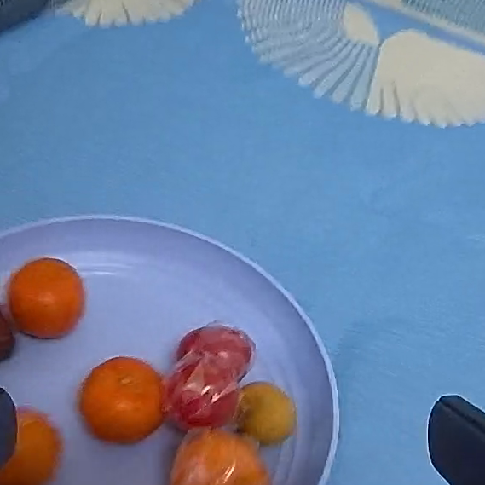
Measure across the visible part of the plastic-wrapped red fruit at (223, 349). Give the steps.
Actual size ≈ 3.3 cm
Opposite edges: (183, 337), (252, 358)
Size in pixels = √((252 - 183)² + (358 - 337)²) = 72 px
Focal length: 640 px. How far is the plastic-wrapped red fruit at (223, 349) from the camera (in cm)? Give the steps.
Depth = focal length · actual size / size in pixels = 640 · 3.3 / 72 = 29.3 cm
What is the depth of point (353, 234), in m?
0.383
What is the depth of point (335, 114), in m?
0.474
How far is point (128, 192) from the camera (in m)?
0.385
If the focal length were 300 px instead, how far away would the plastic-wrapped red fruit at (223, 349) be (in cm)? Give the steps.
Depth = focal length · actual size / size in pixels = 300 · 3.3 / 72 = 13.8 cm
